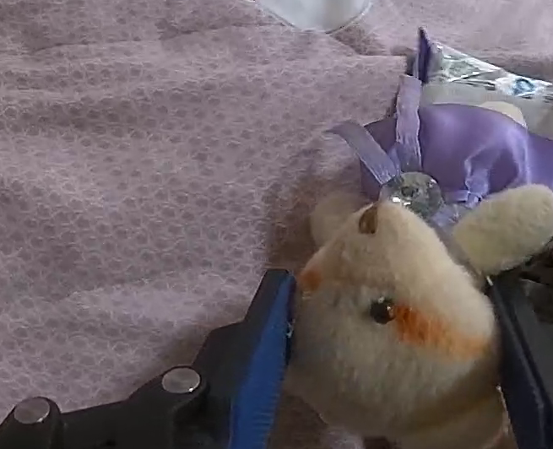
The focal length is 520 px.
Comparing how far the point at (278, 344) and the point at (152, 261) are from the camera, the nearer is the point at (278, 344).
Comparing how far the point at (527, 416) and the point at (521, 212) are from the camera, the nearer is the point at (527, 416).
Comparing how far the point at (522, 399) and the point at (494, 45) are from the camera, the nearer is the point at (522, 399).
The distance from the camera to the point at (78, 115) comes out to 0.148 meters.
In the real scene, the point at (521, 212) and the point at (278, 344) are separated by 0.061 meters, point to point.
The distance of the point at (494, 45) from the point at (522, 399) is about 0.208 meters.
